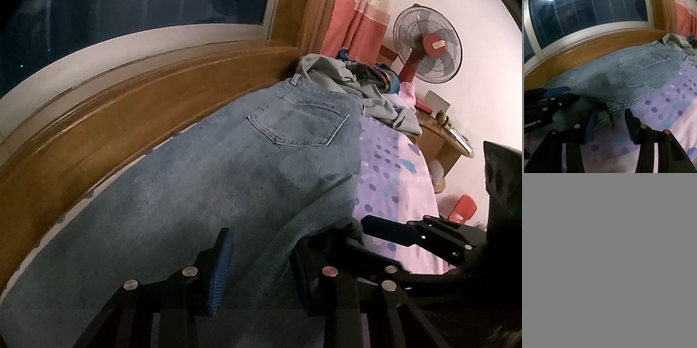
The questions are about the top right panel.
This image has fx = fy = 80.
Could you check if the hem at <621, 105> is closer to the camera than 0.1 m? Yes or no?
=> no
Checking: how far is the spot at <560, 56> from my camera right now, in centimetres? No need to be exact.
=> Approximately 26 cm.
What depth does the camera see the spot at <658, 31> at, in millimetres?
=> I'd estimate 342 mm.
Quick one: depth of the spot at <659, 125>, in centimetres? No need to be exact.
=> Close to 12 cm.
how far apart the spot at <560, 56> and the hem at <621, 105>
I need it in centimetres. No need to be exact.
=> Around 28 cm, point to point.
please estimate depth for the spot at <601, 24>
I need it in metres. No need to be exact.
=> Maybe 0.35 m.
